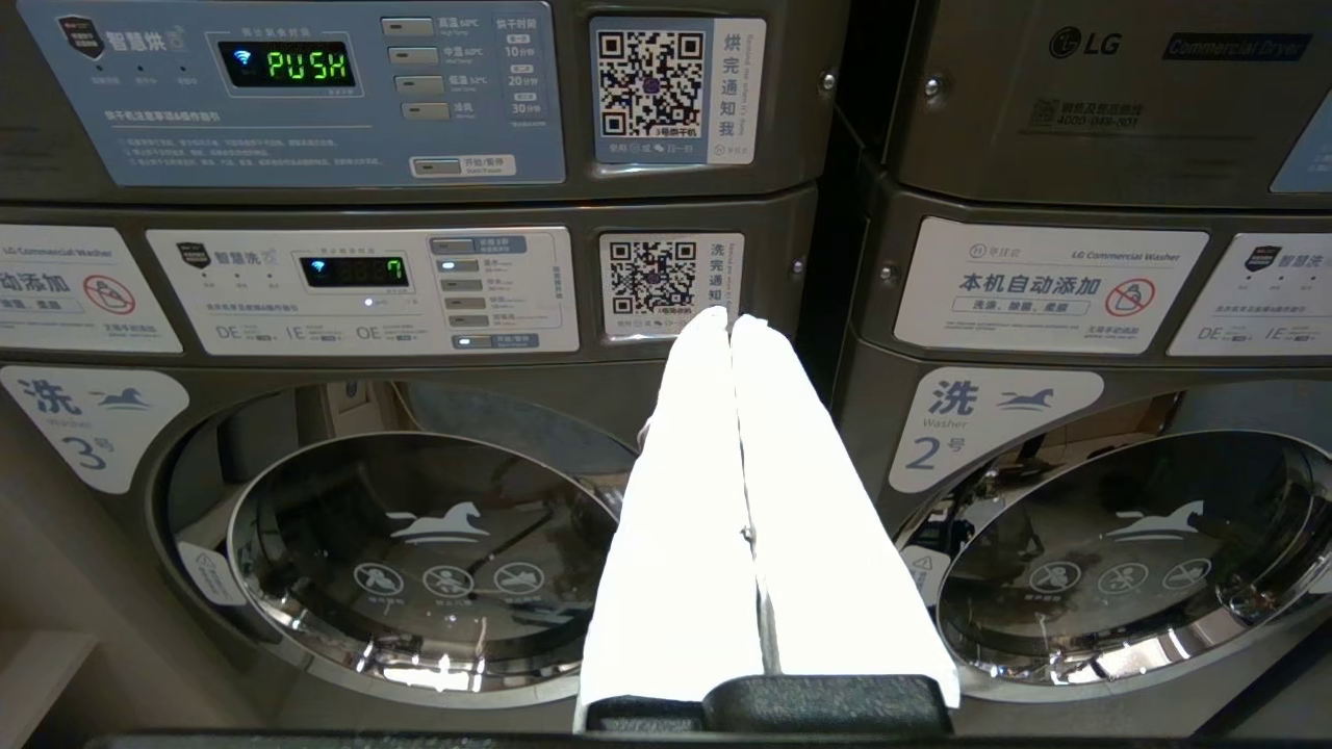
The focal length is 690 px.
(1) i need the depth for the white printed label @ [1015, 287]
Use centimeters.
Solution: about 49.3 cm
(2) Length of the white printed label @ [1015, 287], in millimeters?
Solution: about 192 mm
